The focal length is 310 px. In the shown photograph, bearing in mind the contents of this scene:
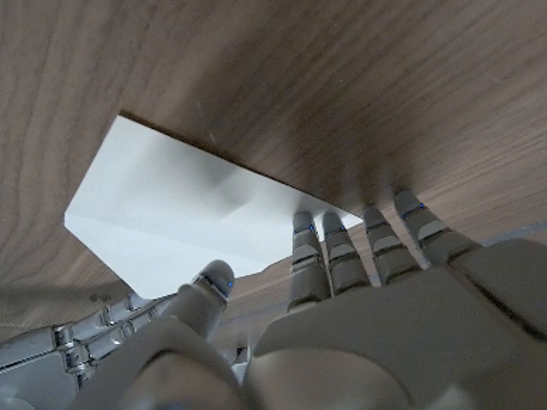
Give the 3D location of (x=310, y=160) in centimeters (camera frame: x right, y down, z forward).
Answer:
(1.9, -2.1, 15.7)

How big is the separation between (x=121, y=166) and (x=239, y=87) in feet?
0.255

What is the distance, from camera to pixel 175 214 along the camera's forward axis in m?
0.201

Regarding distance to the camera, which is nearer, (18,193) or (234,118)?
(234,118)

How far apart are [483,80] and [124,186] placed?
174 mm

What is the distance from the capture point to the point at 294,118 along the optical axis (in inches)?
5.24

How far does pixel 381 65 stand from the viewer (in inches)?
4.35

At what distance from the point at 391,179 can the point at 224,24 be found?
0.375ft

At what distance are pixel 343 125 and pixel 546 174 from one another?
0.129 metres

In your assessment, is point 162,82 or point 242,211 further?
point 242,211

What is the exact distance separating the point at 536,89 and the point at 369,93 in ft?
0.220

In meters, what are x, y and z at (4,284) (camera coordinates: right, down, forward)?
(-0.253, 0.070, 0.319)

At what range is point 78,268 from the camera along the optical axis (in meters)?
0.288

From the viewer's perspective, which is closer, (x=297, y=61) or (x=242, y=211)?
(x=297, y=61)

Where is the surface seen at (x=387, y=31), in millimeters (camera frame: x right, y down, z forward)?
(38, -52, 100)

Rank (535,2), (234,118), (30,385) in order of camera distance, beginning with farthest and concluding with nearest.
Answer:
(30,385), (234,118), (535,2)

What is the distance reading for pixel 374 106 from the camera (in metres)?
0.126

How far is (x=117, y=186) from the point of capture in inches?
6.89

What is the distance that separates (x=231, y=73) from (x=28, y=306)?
0.422 metres

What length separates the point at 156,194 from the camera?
0.182 m

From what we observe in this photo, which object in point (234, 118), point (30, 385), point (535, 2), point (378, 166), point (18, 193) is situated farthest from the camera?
point (30, 385)

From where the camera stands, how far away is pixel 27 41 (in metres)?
0.107

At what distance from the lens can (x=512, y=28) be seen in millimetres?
98
